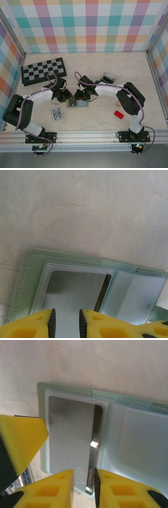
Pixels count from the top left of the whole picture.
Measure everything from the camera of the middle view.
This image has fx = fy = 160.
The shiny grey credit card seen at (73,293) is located 0.021 m from the end effector's fingertips.
